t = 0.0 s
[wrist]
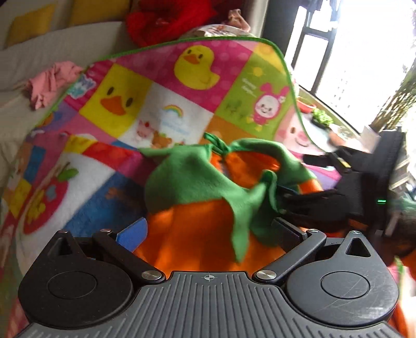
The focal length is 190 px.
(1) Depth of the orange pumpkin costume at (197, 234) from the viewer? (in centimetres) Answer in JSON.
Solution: {"result_cm": 18}
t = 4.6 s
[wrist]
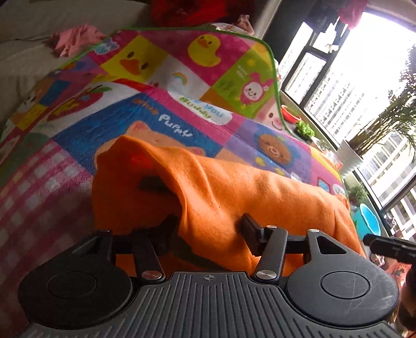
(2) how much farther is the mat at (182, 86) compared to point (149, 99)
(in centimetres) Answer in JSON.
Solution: {"result_cm": 25}
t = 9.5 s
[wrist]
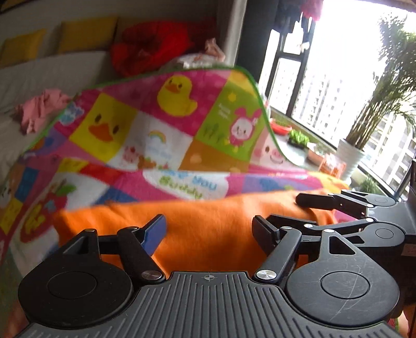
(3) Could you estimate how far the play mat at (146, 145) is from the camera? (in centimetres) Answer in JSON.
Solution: {"result_cm": 53}
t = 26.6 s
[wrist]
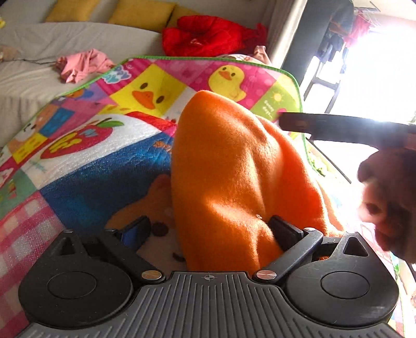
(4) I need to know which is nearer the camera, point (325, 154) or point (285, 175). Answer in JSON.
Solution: {"result": "point (285, 175)"}
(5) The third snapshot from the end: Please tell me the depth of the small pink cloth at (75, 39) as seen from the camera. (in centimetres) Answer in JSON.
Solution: {"result_cm": 57}
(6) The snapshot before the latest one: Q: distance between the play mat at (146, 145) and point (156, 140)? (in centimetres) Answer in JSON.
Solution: {"result_cm": 3}
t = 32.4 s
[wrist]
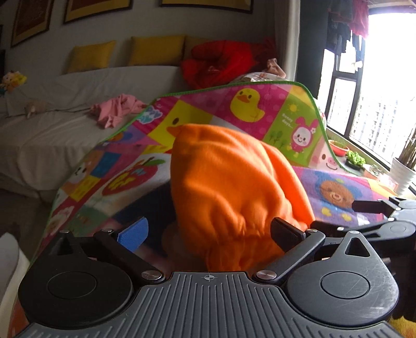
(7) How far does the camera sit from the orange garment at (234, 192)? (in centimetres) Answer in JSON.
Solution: {"result_cm": 21}
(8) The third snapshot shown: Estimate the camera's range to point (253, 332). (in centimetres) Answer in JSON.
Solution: {"result_cm": 4}
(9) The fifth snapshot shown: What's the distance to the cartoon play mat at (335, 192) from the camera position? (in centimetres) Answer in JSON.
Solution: {"result_cm": 34}
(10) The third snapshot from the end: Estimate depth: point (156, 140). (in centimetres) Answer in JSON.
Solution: {"result_cm": 53}
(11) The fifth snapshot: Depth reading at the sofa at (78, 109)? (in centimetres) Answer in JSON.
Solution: {"result_cm": 102}
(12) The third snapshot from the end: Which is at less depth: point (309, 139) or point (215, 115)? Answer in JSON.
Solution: {"result": "point (215, 115)"}
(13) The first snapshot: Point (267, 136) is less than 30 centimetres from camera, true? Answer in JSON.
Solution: {"result": false}
